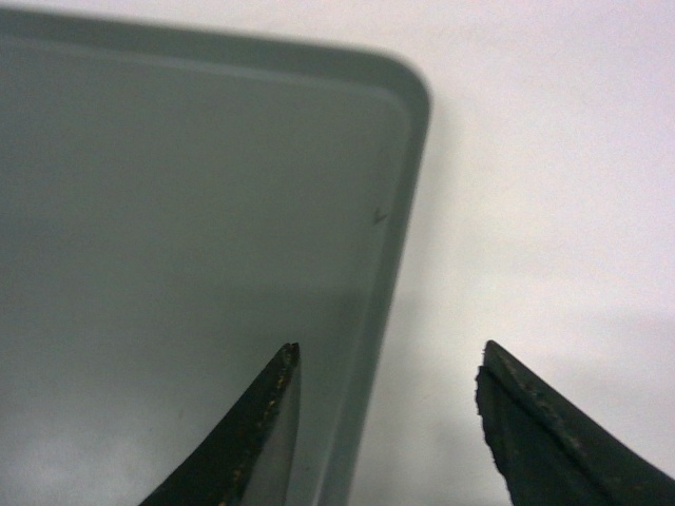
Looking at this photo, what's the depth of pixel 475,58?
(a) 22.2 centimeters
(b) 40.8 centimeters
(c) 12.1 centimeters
(a)
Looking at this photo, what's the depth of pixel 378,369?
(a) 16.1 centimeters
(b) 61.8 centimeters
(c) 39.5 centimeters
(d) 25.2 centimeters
(a)
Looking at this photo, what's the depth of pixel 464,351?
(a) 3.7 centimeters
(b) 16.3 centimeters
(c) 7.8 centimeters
(b)
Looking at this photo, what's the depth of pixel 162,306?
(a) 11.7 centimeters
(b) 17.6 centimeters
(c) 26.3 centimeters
(b)
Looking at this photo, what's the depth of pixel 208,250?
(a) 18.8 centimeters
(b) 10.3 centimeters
(a)
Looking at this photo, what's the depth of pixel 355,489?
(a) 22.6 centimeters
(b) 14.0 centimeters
(b)
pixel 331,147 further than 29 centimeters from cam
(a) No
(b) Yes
(a)
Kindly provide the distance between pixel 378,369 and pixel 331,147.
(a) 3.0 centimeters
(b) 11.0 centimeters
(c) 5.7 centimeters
(b)
